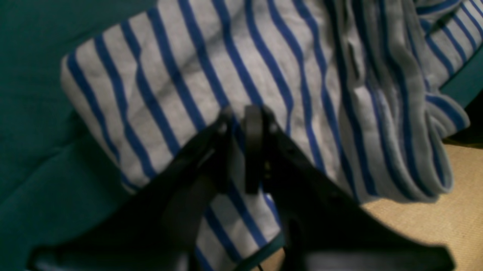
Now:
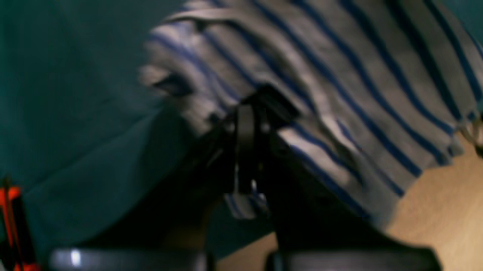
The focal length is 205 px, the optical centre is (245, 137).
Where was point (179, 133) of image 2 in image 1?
[105, 176]
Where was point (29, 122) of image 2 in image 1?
out of view
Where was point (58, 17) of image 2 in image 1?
out of view
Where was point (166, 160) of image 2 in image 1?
[93, 213]
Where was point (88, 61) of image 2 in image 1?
out of view
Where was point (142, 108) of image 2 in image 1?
[47, 148]
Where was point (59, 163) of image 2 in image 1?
out of view
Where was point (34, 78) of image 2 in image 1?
out of view
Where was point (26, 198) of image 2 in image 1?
out of view
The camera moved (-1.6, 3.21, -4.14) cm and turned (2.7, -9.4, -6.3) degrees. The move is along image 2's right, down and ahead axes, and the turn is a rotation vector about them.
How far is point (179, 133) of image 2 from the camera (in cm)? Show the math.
Same point in image 1: (105, 176)
Lens distortion: small
Corrected for the turn = (105, 176) rotated by (-2.7, 9.4, 6.3) degrees = (145, 169)
Shift in y = 169 - 133 = 36 px
Pixels from centre = 169 - 137 = 32 px
Depth = (focal length × move down - pixels from centre × move ahead) / shift = (205 × 3.21 - 32 × (-4.14)) / 36 = (658.05 - (-132.48)) / 36 = 790.53 / 36 = 22.0 cm
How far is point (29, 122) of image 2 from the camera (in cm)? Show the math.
Same point in image 1: out of view, so can't triangulate
Estimated depth ≈ 24.9 cm
